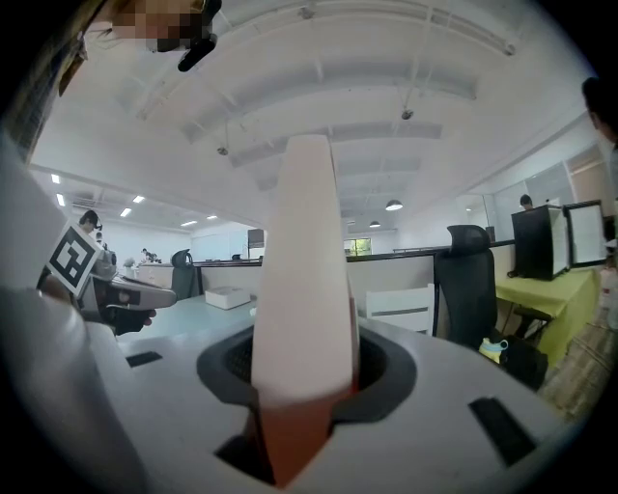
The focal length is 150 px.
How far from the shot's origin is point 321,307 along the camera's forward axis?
6.7 cm

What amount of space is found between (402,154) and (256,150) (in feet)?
12.396

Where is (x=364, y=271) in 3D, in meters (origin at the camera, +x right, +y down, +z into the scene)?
(0.328, 0.167, 0.827)

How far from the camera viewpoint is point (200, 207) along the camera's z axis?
318.2 centimetres

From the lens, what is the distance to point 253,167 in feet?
12.412

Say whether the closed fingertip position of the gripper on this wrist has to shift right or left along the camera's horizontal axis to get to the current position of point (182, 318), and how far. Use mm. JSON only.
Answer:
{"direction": "left", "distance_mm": 622}

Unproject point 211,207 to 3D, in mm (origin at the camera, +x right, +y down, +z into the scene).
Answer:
(-2660, -978, 3492)

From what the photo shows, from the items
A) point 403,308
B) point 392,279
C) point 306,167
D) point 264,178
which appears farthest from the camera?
point 264,178

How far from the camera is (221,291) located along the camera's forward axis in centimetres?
82.9

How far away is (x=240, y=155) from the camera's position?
10.493ft

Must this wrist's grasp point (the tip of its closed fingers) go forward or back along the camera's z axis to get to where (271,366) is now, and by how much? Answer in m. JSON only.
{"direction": "back", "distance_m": 0.048}

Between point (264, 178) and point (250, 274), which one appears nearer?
point (250, 274)

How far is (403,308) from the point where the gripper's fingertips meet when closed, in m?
0.776

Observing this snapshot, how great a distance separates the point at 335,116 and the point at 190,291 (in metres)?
3.570

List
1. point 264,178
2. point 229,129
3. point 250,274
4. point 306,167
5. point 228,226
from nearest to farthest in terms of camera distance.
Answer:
point 306,167, point 250,274, point 229,129, point 264,178, point 228,226

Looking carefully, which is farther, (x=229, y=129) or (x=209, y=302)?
(x=229, y=129)

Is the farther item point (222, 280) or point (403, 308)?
point (222, 280)

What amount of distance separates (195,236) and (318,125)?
21.212 ft

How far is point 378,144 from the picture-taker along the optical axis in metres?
2.934

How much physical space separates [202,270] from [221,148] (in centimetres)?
229.8

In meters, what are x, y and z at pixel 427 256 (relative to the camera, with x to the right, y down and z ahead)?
(0.716, 0.076, 0.743)

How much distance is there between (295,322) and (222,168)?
14.540ft

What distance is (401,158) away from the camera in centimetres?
327.5

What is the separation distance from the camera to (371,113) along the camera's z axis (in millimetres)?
2186

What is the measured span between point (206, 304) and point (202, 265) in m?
0.473

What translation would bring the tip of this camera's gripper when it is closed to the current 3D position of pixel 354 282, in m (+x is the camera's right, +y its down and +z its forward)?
(0.279, 0.178, 0.728)

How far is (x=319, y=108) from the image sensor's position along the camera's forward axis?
7.125 feet
